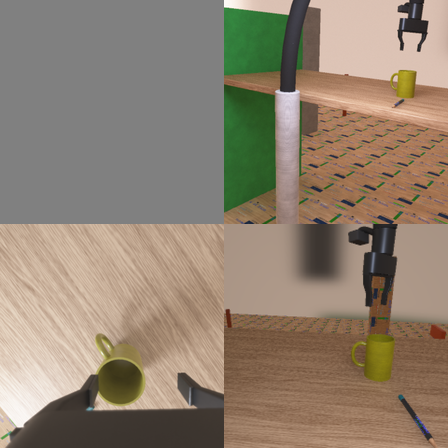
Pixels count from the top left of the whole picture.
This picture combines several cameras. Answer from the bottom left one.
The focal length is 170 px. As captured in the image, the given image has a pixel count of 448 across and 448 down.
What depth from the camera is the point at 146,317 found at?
317mm

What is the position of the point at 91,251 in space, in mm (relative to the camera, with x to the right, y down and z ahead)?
(-37, -152, 313)

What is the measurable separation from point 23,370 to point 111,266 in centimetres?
26.7

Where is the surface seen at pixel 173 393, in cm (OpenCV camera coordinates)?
(12.0, 11.4, 33.0)

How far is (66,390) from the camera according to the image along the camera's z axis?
1.162 feet

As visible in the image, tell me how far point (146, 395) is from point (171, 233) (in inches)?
11.90

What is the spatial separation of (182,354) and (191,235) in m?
0.212

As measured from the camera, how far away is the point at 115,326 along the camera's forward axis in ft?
1.067

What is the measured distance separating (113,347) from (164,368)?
0.362 ft

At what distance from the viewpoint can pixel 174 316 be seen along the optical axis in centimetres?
31.0

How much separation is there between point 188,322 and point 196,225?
0.550ft

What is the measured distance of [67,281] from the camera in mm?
325

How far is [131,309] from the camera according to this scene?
31.8cm

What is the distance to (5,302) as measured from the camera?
344 millimetres

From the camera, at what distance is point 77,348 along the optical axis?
1.115ft

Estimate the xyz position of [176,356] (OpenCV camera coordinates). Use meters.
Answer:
(0.124, 0.039, 0.319)

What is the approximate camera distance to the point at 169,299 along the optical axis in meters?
0.307
